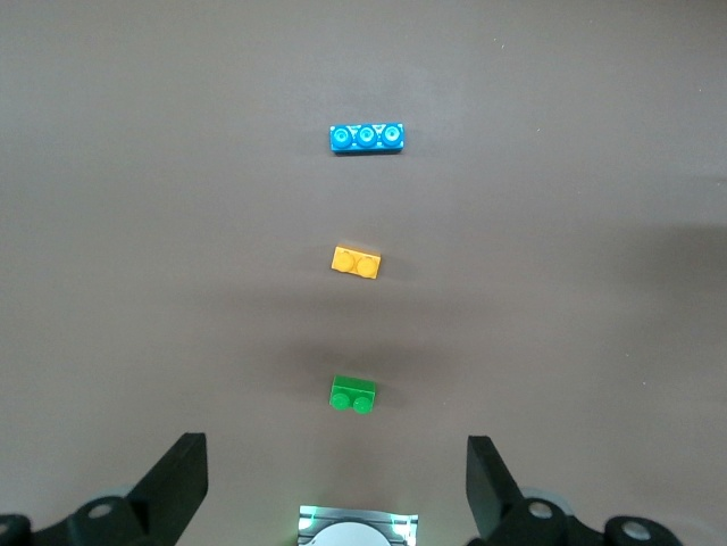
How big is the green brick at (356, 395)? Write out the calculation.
True size: about 6.2 cm
Opposite edges: (331, 391), (373, 398)
Size in the image = sqrt((373 - 331)^2 + (398 - 391)^2) = 43 px
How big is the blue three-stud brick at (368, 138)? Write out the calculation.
True size: about 9.2 cm
Opposite edges: (331, 140), (403, 137)
Size in the image = sqrt((403 - 331)^2 + (140 - 137)^2) = 72 px
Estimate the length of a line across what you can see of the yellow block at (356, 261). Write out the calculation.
True size: about 6.3 cm
Opposite edges: (333, 256), (378, 267)
Size in the image = sqrt((378 - 333)^2 + (267 - 256)^2) = 46 px
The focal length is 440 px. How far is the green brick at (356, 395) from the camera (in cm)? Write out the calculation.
Distance = focal length * true size / size in the image = 440 * 6.2 / 43 = 63.4 cm
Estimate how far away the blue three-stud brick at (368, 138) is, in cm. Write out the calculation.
Distance = focal length * true size / size in the image = 440 * 9.2 / 72 = 56.2 cm
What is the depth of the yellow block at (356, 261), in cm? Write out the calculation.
Distance = focal length * true size / size in the image = 440 * 6.3 / 46 = 60.3 cm
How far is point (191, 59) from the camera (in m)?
0.579
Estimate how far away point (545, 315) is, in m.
0.649
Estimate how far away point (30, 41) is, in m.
0.577
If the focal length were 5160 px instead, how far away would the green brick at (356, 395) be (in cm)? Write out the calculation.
Distance = focal length * true size / size in the image = 5160 * 6.2 / 43 = 744.0 cm
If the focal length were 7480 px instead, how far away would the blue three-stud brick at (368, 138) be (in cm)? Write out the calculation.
Distance = focal length * true size / size in the image = 7480 * 9.2 / 72 = 955.8 cm
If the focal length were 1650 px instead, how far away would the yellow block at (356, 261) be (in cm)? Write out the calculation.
Distance = focal length * true size / size in the image = 1650 * 6.3 / 46 = 226.0 cm
